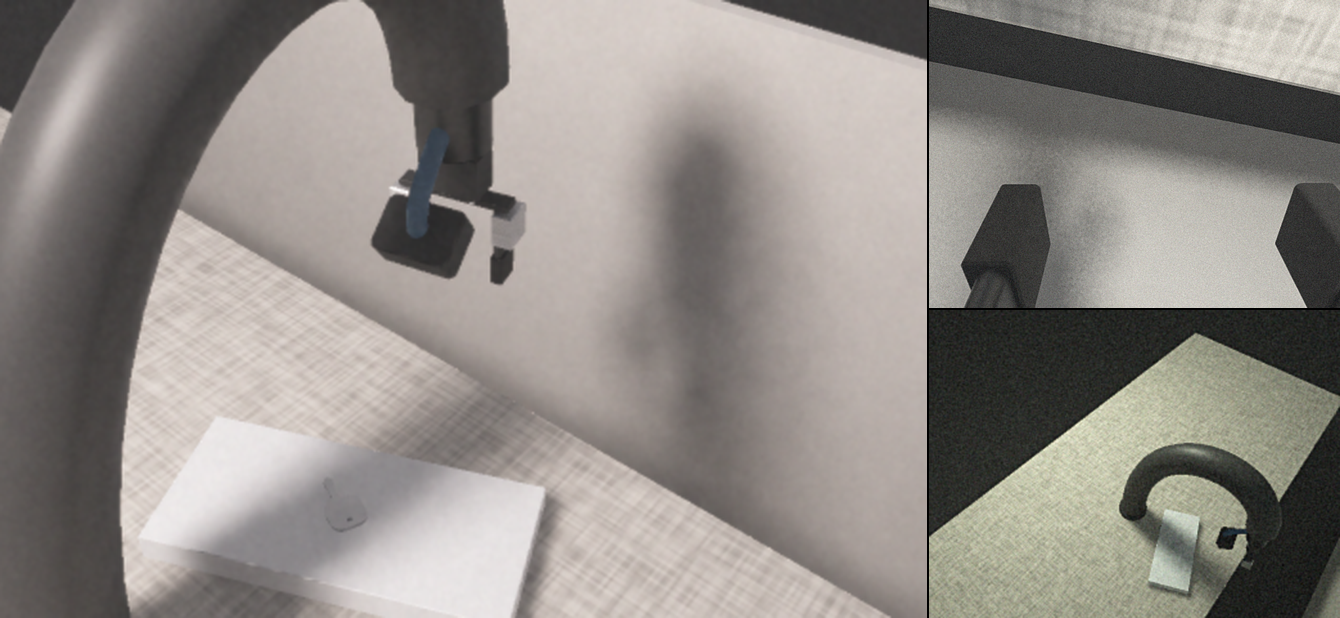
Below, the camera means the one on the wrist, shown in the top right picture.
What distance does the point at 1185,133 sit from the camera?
2.610 ft

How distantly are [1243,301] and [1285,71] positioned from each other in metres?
0.39

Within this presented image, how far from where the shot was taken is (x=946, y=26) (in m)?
0.75

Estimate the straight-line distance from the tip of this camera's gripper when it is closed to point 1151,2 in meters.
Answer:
0.10

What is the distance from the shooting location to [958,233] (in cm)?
43.7

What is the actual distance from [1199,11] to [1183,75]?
696 mm

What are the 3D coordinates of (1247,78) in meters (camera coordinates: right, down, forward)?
(0.282, -0.188, 0.828)

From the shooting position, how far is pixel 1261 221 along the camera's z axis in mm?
598

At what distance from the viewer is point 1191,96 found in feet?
2.81

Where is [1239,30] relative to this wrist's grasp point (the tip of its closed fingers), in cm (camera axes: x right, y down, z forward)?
(4.0, -7.2, 6.6)

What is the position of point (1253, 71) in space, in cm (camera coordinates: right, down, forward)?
(5.8, -4.0, 16.2)

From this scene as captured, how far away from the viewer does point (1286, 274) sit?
51.1 centimetres

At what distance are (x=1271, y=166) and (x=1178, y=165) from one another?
0.24 m

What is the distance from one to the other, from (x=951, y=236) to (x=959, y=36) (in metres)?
0.54

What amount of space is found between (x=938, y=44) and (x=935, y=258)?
1.930ft

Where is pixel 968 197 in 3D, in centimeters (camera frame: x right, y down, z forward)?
(-25.1, 6.6, 49.1)

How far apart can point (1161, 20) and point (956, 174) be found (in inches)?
19.22

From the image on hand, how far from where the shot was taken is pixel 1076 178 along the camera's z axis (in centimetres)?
58.0

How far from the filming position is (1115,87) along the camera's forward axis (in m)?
0.84

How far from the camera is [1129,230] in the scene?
512 mm
